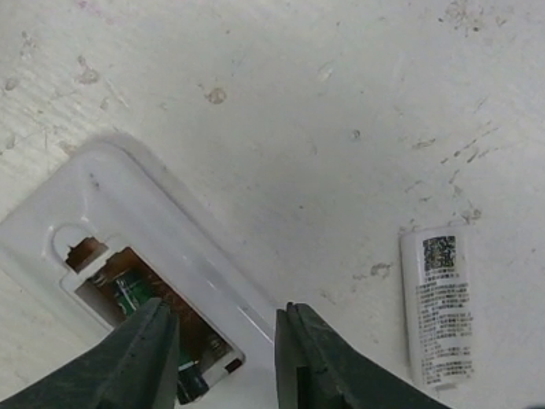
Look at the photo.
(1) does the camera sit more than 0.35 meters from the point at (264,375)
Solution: no
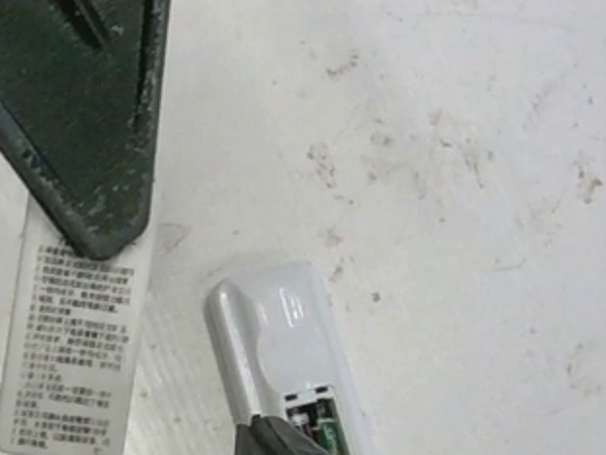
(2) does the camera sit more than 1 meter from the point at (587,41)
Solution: no
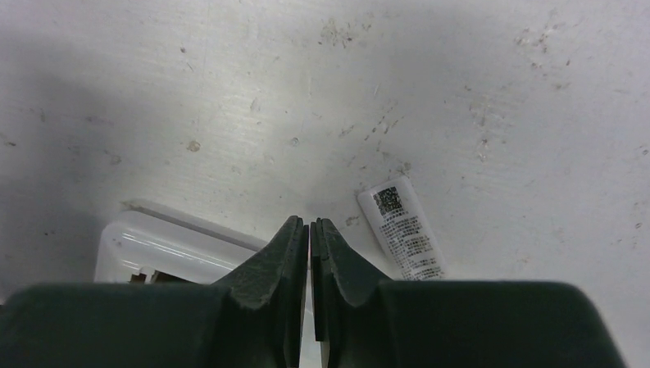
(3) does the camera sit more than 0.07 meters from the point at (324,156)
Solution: yes
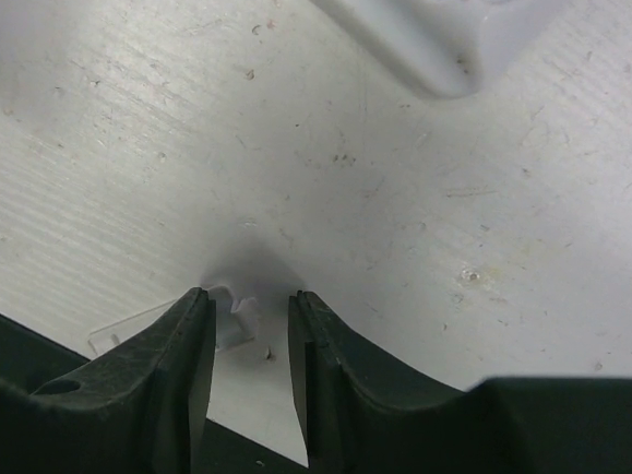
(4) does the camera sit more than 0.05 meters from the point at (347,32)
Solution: yes
